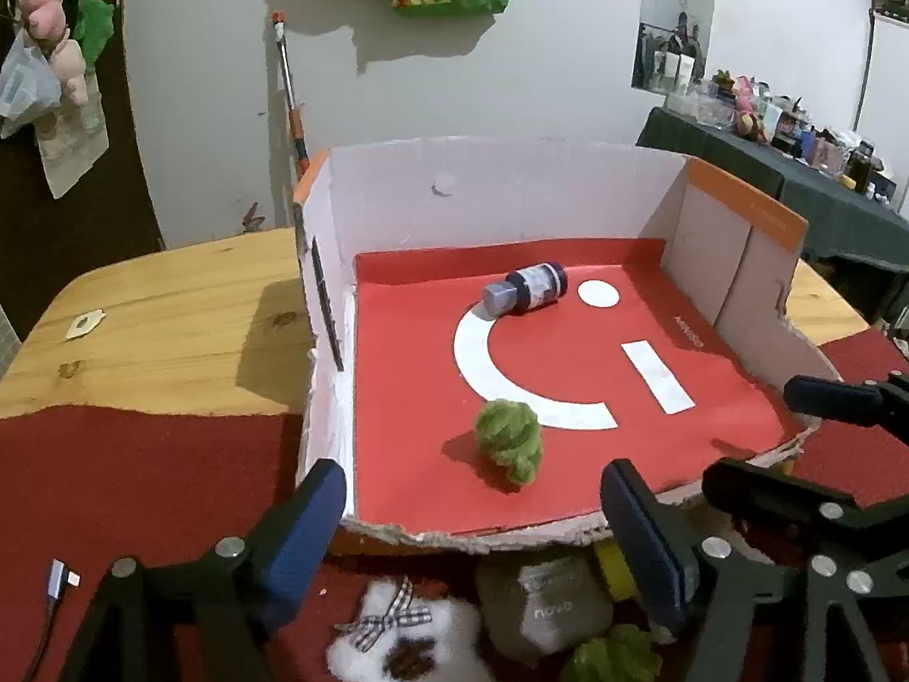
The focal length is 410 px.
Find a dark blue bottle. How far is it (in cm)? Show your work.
Pixel: (529, 288)
Edge pixels: (478, 305), (566, 276)
Apparent span = √((566 − 478)² + (305 − 276)²) = 93 px
Physical span ≈ 6.2 cm
Depth = focal length × physical span / apparent span = 410 × 6.2 / 93 = 27.3 cm
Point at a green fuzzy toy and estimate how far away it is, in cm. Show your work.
Pixel: (510, 443)
Edge pixels: (484, 406), (539, 468)
Apparent span = √((539 − 484)² + (468 − 406)²) = 83 px
Physical span ≈ 3.5 cm
Depth = focal length × physical span / apparent span = 410 × 3.5 / 83 = 17.3 cm
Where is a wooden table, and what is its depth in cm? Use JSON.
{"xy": [156, 320], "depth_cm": 26.2}
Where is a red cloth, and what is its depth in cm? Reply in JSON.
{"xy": [136, 482], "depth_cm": 15.8}
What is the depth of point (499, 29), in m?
0.904
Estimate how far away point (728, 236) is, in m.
0.233
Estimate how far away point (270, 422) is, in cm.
19.6
